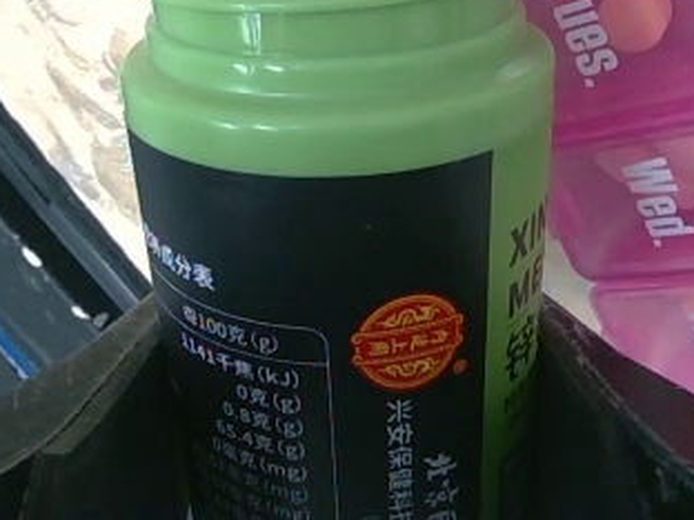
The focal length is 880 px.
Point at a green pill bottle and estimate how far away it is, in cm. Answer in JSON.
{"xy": [336, 83], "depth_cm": 8.1}
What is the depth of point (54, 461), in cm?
7.4
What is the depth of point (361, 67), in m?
0.08
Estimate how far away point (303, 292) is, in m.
0.09
